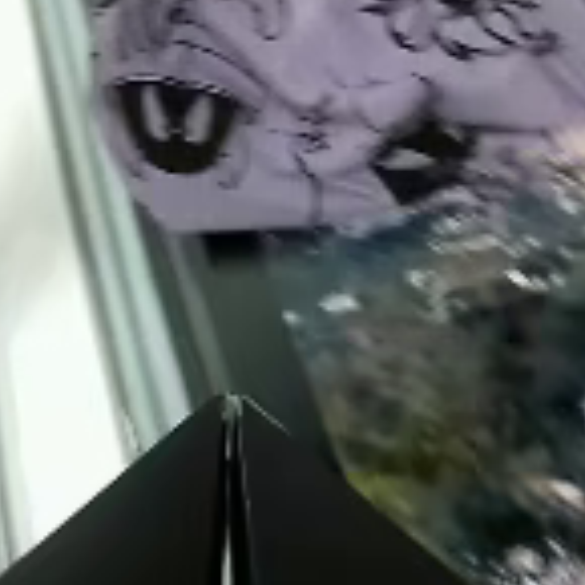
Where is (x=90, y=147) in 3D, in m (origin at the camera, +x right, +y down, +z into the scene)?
(-0.143, -0.104, 0.652)

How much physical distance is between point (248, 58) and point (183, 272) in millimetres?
131

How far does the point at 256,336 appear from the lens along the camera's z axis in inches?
20.02

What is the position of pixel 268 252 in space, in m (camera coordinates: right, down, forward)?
(-0.014, -0.023, 0.532)

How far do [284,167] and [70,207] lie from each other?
0.18 m

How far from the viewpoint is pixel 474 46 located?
1.663 feet

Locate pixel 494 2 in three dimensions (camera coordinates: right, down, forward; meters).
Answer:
(0.107, -0.155, 0.511)

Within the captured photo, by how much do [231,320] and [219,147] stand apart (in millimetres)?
104

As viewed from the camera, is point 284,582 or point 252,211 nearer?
point 284,582

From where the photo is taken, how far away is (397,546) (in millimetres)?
114

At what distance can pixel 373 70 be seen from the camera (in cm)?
52.6

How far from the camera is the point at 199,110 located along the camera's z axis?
1.785 feet

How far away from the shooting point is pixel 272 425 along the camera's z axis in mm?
154

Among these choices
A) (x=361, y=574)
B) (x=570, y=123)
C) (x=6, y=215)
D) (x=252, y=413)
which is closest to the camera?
(x=361, y=574)

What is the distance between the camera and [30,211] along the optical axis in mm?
650

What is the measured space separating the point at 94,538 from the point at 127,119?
473 mm

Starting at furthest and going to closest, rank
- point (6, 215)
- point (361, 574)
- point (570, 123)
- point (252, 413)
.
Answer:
point (6, 215)
point (570, 123)
point (252, 413)
point (361, 574)

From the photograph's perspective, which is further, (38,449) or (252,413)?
(38,449)

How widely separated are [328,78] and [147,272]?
0.529ft

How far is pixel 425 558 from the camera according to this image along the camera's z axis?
4.46 inches

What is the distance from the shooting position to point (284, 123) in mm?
534

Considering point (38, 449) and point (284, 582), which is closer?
point (284, 582)

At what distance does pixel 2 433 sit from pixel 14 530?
66 millimetres
